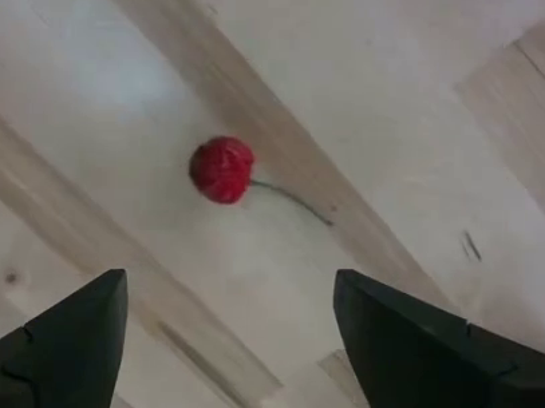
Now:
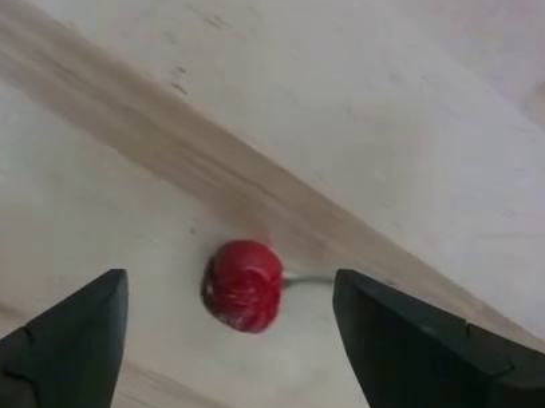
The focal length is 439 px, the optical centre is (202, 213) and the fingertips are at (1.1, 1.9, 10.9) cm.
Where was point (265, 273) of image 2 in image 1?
[240, 156]
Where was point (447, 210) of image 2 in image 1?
[387, 159]
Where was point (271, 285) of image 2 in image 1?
[243, 166]
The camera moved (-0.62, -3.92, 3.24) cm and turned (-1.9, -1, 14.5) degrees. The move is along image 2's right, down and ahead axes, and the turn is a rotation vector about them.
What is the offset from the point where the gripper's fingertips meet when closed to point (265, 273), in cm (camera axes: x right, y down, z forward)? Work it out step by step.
Match in image 1: (240, 156)
Lens distortion: small
With the camera's turn undone = (240, 156) rotated by (1.9, 1, -14.5) degrees = (230, 132)
Parallax in y = 132 - 273 = -141 px
Pixels from centre = 132 - 213 = -81 px
Depth = (focal length · move down - pixels from centre · move ahead) / parallax = (439 · (-3.92) - (-81) · 3.24) / (-141) = (-1720.88 - (-262.44)) / (-141) = -1458.44 / (-141) = 10.3 cm
Right of the camera = (x - centre x) · depth / focal length = (265 - 202) · 10.3 / 439 = 1.5 cm
Down from the camera = (y - centre y) · depth / focal length = (273 - 213) · 10.3 / 439 = 1.4 cm
From the fingertips = (right, down, depth) - fingertips = (1.5, 1.4, 10.3) - (1.1, 1.9, 10.9) = (0.4, -0.5, -0.6) cm
Would closing now pinch that exact spot? yes
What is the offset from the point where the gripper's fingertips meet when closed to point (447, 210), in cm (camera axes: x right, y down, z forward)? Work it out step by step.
Match in image 1: (387, 159)
Lens distortion: small
With the camera's turn undone = (387, 159) rotated by (1.9, 1, -14.5) degrees = (376, 98)
Parallax in y = 98 - 210 = -112 px
Pixels from centre = 98 - 213 = -115 px
Depth = (focal length · move down - pixels from centre · move ahead) / parallax = (439 · (-3.92) - (-115) · 3.24) / (-112) = (-1720.88 - (-372.6)) / (-112) = -1348.28 / (-112) = 12.0 cm
Right of the camera = (x - centre x) · depth / focal length = (447 - 202) · 12.0 / 439 = 6.7 cm
Down from the camera = (y - centre y) · depth / focal length = (210 - 213) · 12.0 / 439 = -0.1 cm
From the fingertips = (right, down, depth) - fingertips = (6.7, -0.1, 12.0) - (1.1, 1.9, 10.9) = (5.6, -2.0, 1.1) cm
Would closing now pinch that exact spot? no
